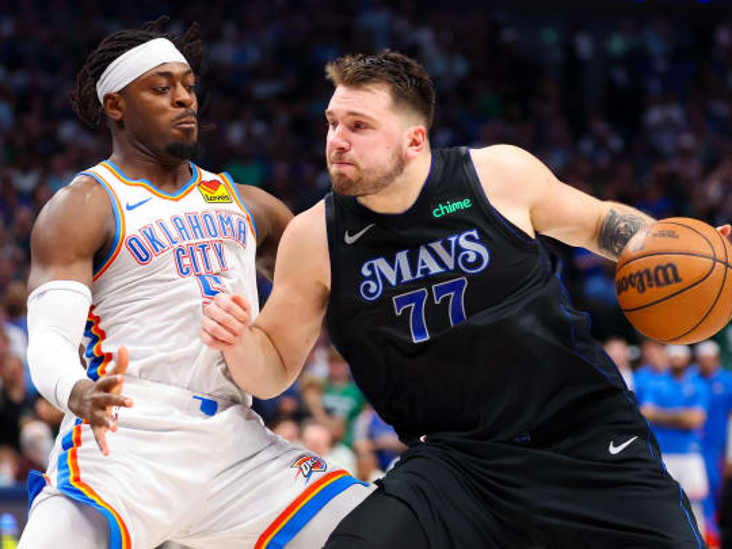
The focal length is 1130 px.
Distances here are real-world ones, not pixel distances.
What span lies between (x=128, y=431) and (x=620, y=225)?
68.8 inches

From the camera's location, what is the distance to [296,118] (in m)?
14.9

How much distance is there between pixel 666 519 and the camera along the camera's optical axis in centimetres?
335

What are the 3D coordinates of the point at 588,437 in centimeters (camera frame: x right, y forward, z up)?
(69, 350, -50)

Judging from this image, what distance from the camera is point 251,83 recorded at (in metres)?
15.4

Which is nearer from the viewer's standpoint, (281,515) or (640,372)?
(281,515)

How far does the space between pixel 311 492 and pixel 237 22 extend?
1351cm

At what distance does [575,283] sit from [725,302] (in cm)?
816

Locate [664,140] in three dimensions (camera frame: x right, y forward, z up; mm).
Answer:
(4118, 15614, 1849)

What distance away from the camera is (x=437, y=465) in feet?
11.5

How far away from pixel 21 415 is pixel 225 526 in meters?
5.42

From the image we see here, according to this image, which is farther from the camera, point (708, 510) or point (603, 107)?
point (603, 107)

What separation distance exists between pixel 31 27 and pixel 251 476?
12.8 m

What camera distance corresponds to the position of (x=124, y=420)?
11.6 feet

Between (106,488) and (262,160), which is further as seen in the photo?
(262,160)

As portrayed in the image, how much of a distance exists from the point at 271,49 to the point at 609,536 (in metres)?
13.2

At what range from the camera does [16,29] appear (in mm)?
15073

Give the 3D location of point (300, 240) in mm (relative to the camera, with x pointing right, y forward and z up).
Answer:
(-212, 3660, 109)

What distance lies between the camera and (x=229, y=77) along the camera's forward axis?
15.4 metres

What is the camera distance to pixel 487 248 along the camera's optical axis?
11.6 ft

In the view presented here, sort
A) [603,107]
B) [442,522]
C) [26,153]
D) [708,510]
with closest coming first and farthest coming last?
[442,522] → [708,510] → [26,153] → [603,107]

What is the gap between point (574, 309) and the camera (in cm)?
365

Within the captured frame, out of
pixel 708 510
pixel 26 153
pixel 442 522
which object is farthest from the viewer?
pixel 26 153
